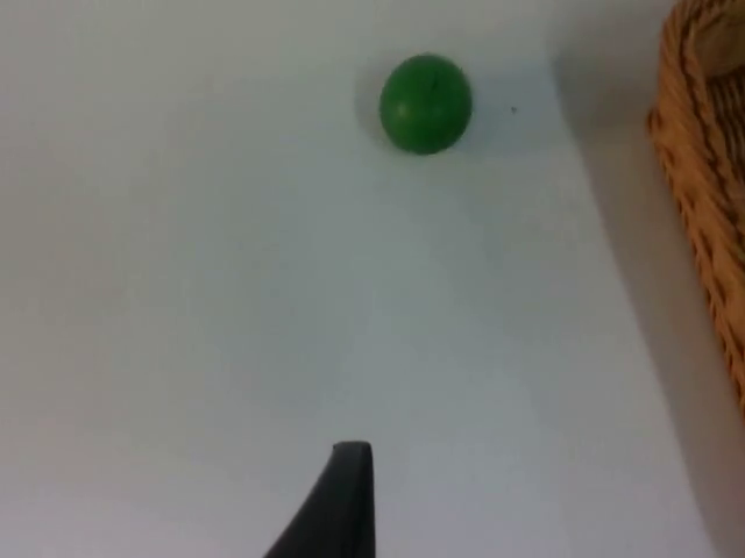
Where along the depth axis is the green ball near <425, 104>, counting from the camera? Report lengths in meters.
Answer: Approximately 0.322 m.
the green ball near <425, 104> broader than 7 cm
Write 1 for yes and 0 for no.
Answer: 0
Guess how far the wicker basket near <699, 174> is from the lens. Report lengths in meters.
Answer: That's 0.316 m.
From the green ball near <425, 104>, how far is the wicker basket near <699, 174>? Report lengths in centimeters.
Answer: Looks like 12.4 cm.
